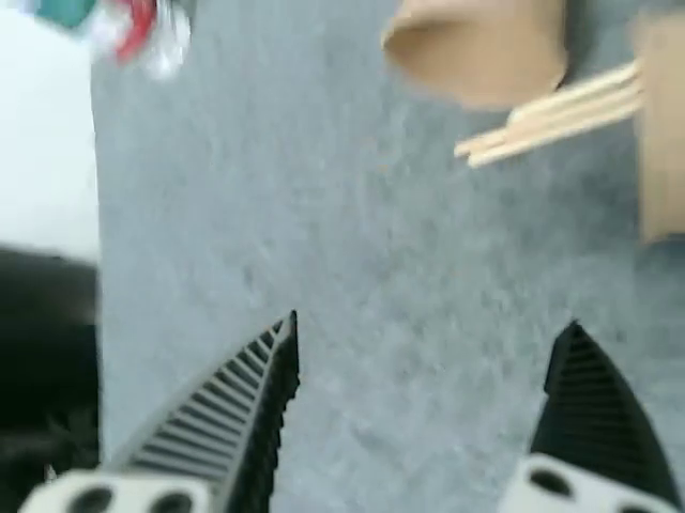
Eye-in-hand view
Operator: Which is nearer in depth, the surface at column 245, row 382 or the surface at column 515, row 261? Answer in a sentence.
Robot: Of the surface at column 245, row 382 and the surface at column 515, row 261, nearest the camera position is the surface at column 245, row 382.
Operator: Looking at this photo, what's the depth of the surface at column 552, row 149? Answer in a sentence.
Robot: The surface at column 552, row 149 lies at roughly 21.5 cm from the camera.
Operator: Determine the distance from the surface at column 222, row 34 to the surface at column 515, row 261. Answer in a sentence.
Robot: A straight line from the surface at column 222, row 34 to the surface at column 515, row 261 would be 31.9 cm long.
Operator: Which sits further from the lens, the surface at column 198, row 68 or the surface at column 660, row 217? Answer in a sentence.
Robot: Of the surface at column 660, row 217 and the surface at column 198, row 68, the one farther from the camera is the surface at column 198, row 68.
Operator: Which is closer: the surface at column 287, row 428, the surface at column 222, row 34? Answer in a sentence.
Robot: Of the two, the surface at column 287, row 428 and the surface at column 222, row 34, the one nearest the camera is the surface at column 287, row 428.
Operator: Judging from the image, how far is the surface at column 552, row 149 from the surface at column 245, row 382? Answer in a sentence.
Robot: Measured in 3D, the distance from the surface at column 552, row 149 to the surface at column 245, row 382 is 17.7 cm.
